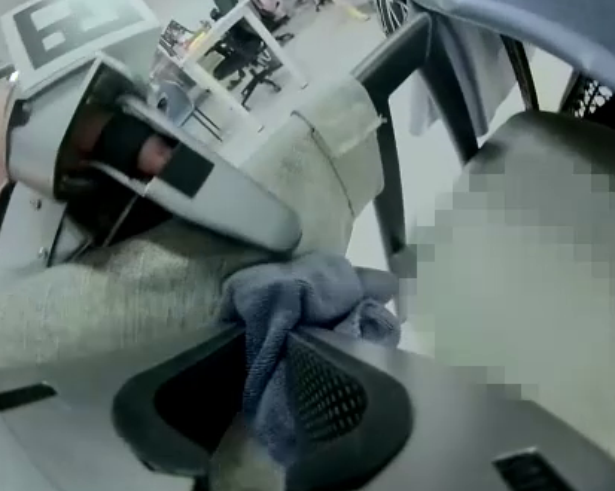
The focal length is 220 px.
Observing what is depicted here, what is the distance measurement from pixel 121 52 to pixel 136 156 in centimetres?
4.9

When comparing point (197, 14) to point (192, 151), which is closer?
point (192, 151)

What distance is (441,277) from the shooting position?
0.834 feet

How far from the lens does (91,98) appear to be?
0.06m

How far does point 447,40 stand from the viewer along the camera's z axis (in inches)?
5.81

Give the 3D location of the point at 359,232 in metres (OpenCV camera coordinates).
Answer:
(0.191, -0.044, 0.831)

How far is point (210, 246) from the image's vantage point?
0.10 metres

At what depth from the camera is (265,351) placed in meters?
0.10

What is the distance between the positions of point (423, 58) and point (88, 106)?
0.24 meters

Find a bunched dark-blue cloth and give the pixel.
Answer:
(295, 287)

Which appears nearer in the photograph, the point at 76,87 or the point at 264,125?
the point at 76,87

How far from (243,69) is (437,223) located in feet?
8.02

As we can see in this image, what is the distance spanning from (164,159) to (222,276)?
0.06m

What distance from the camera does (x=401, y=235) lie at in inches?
12.38

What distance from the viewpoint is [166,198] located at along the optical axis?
8.0cm

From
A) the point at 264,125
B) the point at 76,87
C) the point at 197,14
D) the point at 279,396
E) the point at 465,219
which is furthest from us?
the point at 197,14

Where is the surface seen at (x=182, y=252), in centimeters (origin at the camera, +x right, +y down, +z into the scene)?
(-5.9, 0.4, 9.7)

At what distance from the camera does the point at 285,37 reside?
7.971ft
